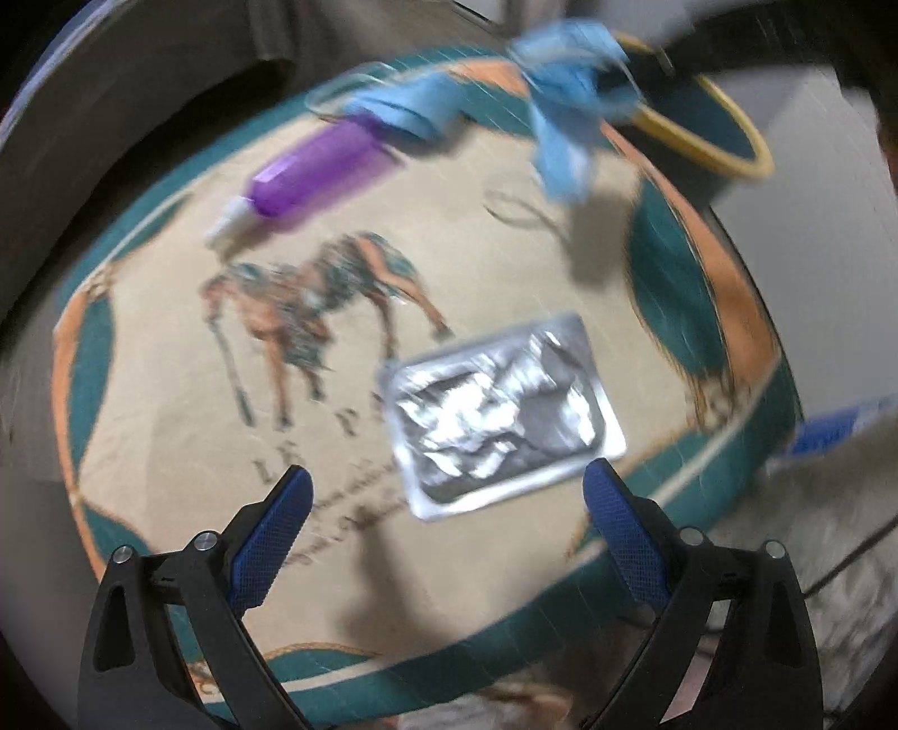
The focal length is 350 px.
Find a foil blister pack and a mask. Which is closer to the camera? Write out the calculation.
Foil blister pack: at (500, 410), depth ≈ 14.9 cm
Mask: at (567, 113), depth ≈ 10.3 cm
Depths: 10.3 < 14.9
Answer: mask
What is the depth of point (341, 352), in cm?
15.8
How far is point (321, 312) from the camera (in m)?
0.164
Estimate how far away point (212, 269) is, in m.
0.170
